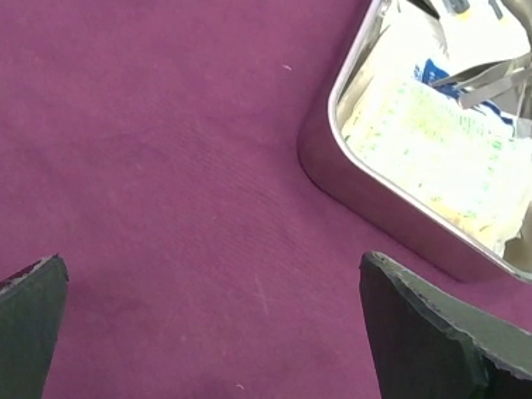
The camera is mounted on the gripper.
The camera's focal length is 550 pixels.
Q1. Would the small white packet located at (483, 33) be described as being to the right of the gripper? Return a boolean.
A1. True

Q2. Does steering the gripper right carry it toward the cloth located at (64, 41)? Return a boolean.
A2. False

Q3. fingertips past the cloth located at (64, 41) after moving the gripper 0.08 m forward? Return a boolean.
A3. False

